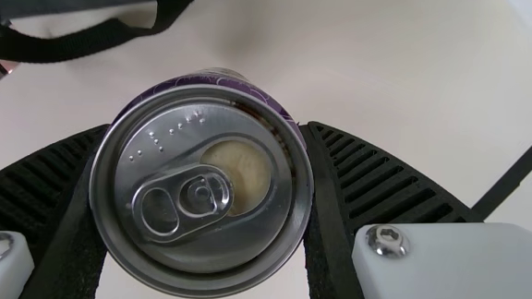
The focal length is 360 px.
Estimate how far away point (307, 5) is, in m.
0.34
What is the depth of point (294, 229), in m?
0.09
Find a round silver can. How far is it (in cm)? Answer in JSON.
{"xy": [200, 196], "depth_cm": 8.9}
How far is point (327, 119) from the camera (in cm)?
34.1
